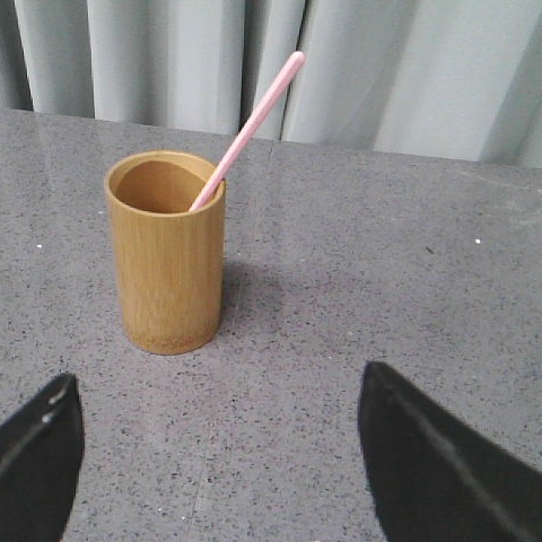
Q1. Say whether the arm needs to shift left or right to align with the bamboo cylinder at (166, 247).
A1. left

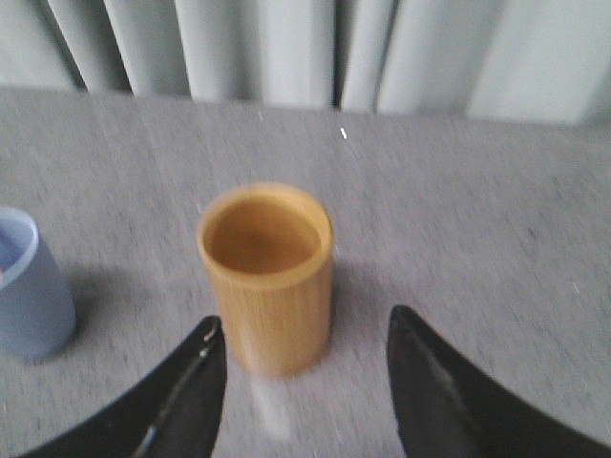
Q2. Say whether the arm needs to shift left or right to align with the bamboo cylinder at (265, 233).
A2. left

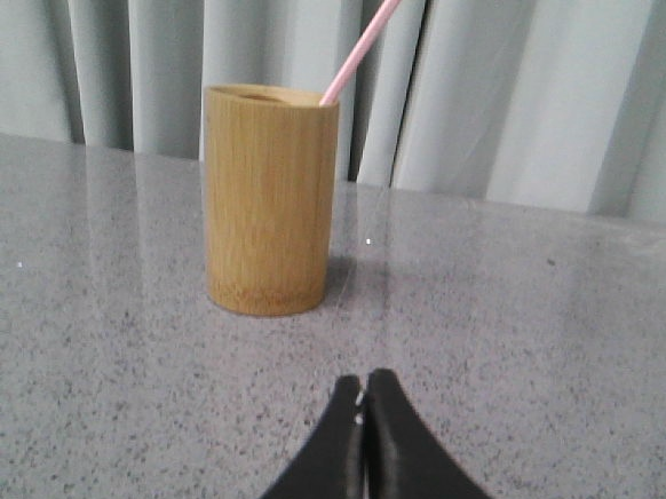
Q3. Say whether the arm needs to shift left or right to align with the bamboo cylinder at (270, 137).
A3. left

